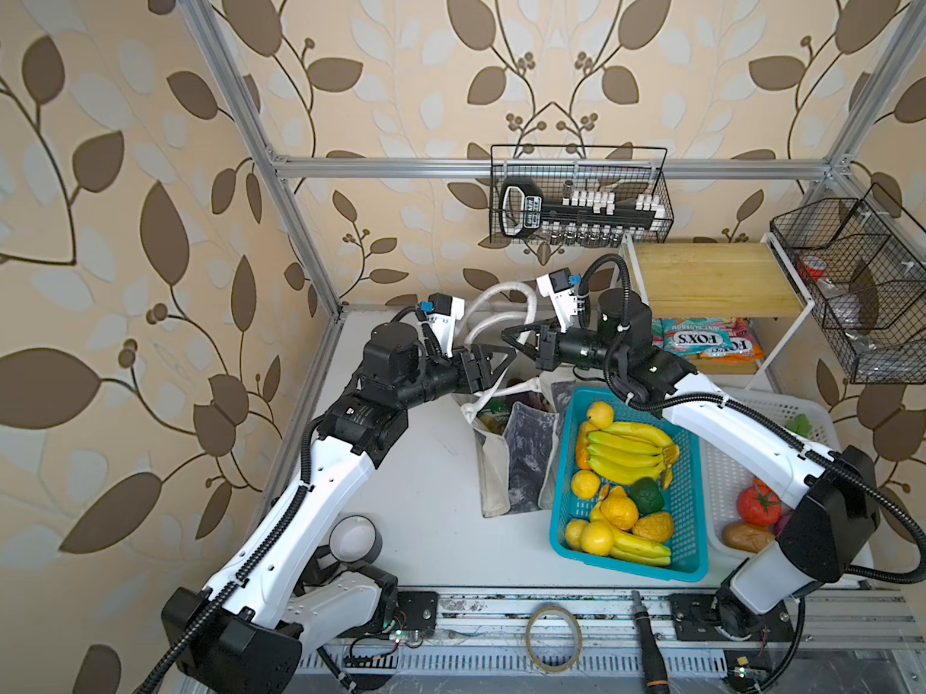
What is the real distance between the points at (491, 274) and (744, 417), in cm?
80.6
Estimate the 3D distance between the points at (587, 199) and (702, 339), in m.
0.363
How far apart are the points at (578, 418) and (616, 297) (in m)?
0.435
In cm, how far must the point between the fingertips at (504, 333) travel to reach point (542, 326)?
7.9
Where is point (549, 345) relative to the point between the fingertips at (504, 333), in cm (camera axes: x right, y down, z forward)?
6.8, 2.0, -7.5
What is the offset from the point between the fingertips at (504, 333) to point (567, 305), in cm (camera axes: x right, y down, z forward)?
9.5, -4.0, -5.5
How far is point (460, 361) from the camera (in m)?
0.598
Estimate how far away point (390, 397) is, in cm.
53.9
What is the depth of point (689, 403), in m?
0.536
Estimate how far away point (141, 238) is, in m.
0.639
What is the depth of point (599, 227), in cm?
87.7
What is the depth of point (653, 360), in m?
0.604
